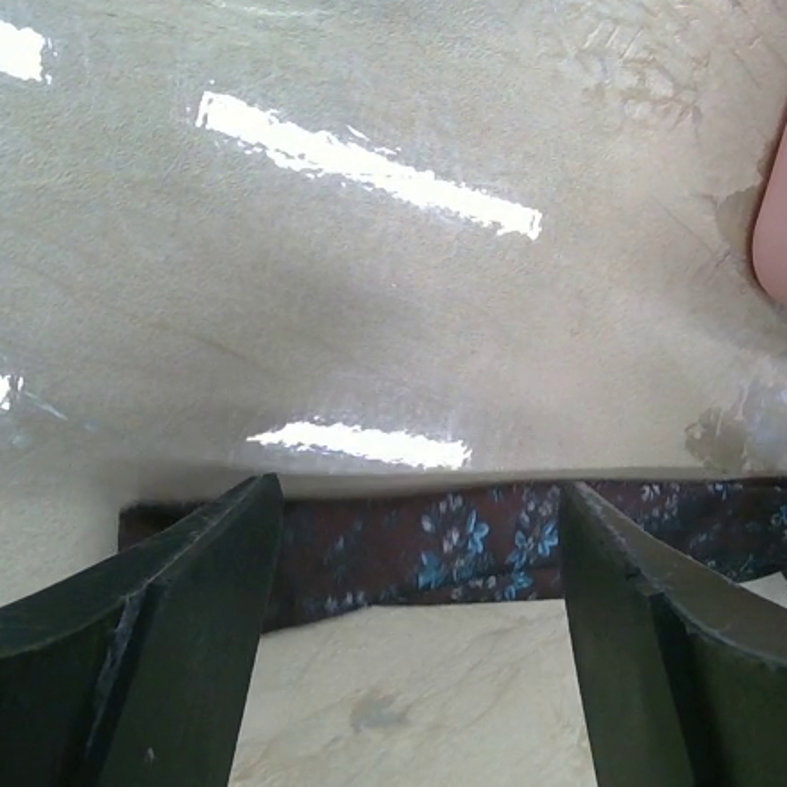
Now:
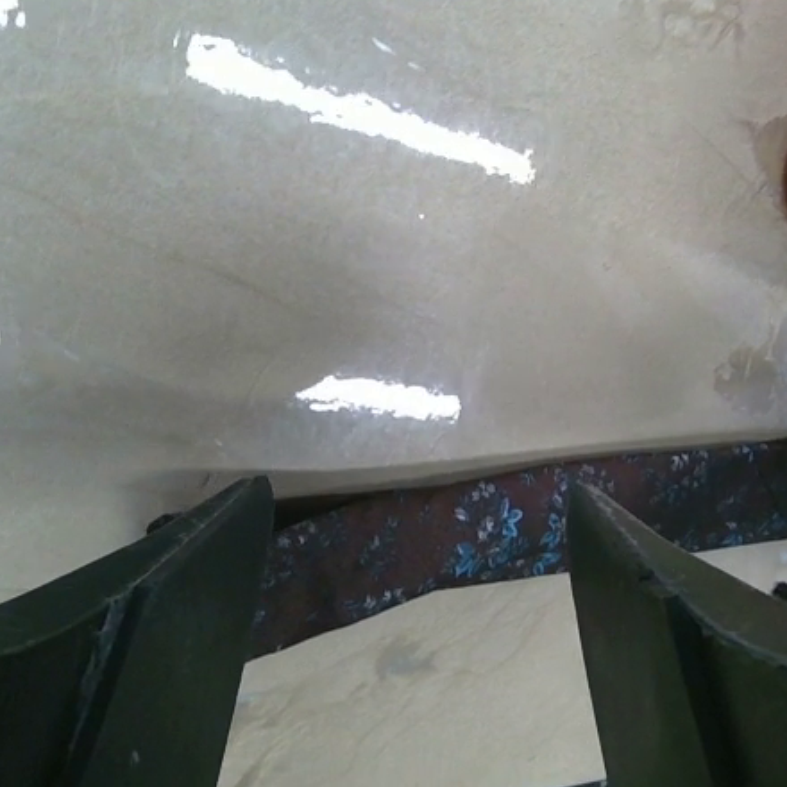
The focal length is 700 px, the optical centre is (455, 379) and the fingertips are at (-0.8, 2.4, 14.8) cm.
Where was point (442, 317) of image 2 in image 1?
[414, 380]
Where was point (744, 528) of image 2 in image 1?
[719, 569]
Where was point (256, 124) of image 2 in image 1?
[239, 203]
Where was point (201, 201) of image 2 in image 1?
[185, 274]
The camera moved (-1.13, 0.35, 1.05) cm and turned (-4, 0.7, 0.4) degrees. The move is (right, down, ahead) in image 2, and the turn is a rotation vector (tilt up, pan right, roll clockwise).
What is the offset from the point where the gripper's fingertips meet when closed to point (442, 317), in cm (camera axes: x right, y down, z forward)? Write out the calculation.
Match in image 1: (414, 380)
Lens distortion: small
With the camera's turn undone = (414, 380) rotated by (4, -0.7, -0.4) degrees = (405, 331)
Shift in x = 405 − 442 = -37 px
Pixels from centre = 405 − 455 = -50 px
Depth = (focal length × move right − pixels from centre × move ahead) / shift = (700 × (-1.13) − (-50) × 1.05) / (-37) = (-791 − (-52.5)) / (-37) = -738.5 / (-37) = 20.0 cm
Right of the camera = (x − centre x) × depth / focal length = (442 − 455) × 20.0 / 700 = -0.4 cm
Down from the camera = (y − centre y) × depth / focal length = (317 − 379) × 20.0 / 700 = -1.8 cm
From the fingertips = (right, down, depth) − fingertips = (-0.4, -1.8, 20.0) − (-0.8, 2.4, 14.8) = (0.4, -4.2, 5.2) cm
Would closing now pinch that exact spot? no
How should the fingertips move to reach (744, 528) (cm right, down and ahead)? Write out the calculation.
Match in image 1: (719, 569)
Lens distortion: small
With the camera's turn undone = (719, 569) rotated by (4, -0.7, -0.4) degrees = (706, 515)
Shift in x = 706 − 744 = -38 px
Pixels from centre = 706 − 455 = 251 px
Depth = (focal length × move right − pixels from centre × move ahead) / shift = (700 × (-1.13) − 251 × 1.05) / (-38) = (-791 − 263.55) / (-38) = -1054.55 / (-38) = 27.8 cm
Right of the camera = (x − centre x) × depth / focal length = (744 − 455) × 27.8 / 700 = 11.5 cm
Down from the camera = (y − centre y) × depth / focal length = (528 − 379) × 27.8 / 700 = 5.9 cm
From the fingertips = (right, down, depth) − fingertips = (11.5, 5.9, 27.8) − (-0.8, 2.4, 14.8) = (12.3, 3.5, 13.0) cm
Would closing now pinch that exact spot? no
